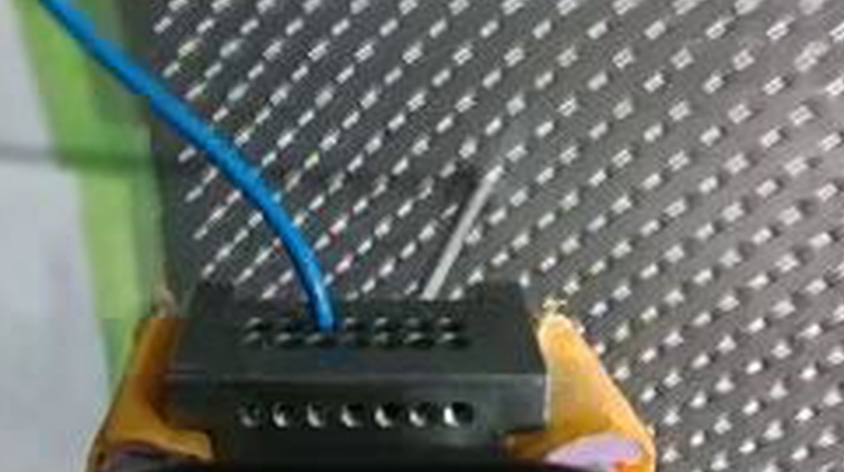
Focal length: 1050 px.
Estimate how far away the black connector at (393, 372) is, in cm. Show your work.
True size ≈ 3.9 cm
Edge pixels: (169, 372), (544, 372)
Apparent size = 544 − 169 = 375 px
Distance = focal length × true size / apparent size = 1050 × 3.9 / 375 = 10.9 cm
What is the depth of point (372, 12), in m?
0.41
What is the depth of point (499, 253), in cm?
44.1
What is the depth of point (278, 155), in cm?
45.6
